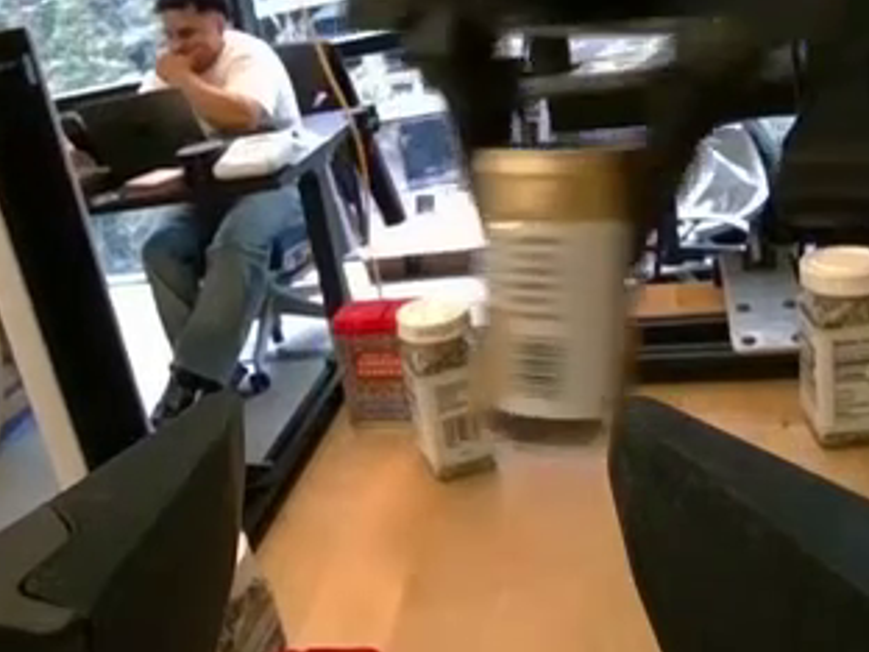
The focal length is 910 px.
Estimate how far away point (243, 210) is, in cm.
260.9
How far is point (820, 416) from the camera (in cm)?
50.5
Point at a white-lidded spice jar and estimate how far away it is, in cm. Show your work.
Position in the image: (848, 271)
Endpoints: (846, 246), (852, 444)
Apparent span = √((852 − 846)² + (444 − 246)²) = 198 px
Physical span ≈ 11.1 cm
Distance from the camera = focal length × physical span / apparent span = 910 × 11.1 / 198 = 51.0 cm
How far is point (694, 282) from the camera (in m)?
0.727
